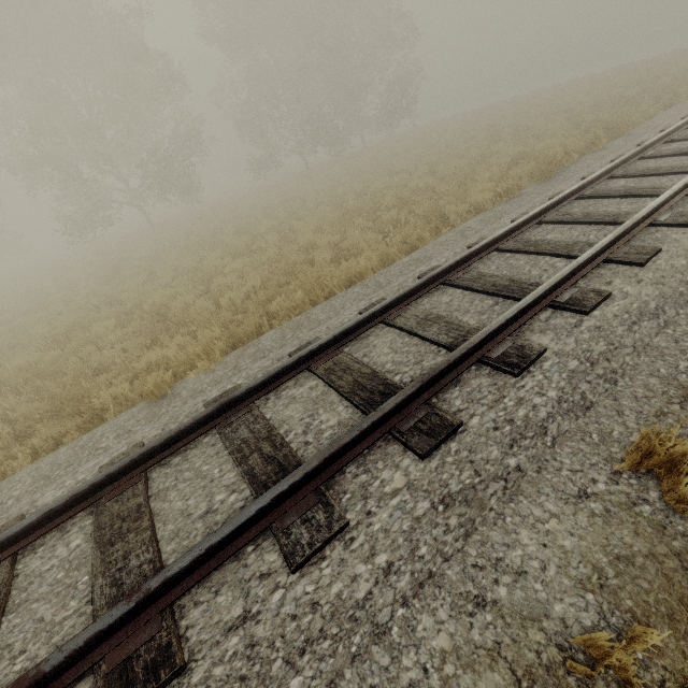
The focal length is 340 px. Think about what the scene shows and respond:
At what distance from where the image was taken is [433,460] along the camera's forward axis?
8.87 ft

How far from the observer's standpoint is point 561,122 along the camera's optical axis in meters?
15.1

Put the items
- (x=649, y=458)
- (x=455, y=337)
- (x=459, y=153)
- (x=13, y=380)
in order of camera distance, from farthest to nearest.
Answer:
(x=459, y=153), (x=13, y=380), (x=455, y=337), (x=649, y=458)

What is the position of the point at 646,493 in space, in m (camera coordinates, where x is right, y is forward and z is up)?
(1.96, 2.23, -0.97)

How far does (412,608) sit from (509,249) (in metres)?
5.00

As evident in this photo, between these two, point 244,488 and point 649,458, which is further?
point 244,488

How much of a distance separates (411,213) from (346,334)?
7813mm

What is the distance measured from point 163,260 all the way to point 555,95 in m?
31.8

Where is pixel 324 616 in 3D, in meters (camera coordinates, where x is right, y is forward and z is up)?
(-0.12, 2.07, -1.64)

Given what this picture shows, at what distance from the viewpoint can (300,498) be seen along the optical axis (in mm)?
2674

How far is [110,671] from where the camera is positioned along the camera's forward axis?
2062mm

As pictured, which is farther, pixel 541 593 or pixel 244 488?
pixel 244 488

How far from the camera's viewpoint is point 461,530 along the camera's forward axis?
2338 mm

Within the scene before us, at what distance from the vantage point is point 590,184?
666cm

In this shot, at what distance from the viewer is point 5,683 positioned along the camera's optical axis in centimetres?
223

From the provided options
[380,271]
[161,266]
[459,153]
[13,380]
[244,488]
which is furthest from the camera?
[459,153]

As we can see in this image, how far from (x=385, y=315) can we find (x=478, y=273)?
1.56 metres

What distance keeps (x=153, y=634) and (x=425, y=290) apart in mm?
4502

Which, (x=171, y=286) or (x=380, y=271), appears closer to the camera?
(x=380, y=271)

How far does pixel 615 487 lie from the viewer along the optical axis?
2307 millimetres

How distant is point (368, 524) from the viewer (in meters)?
2.43
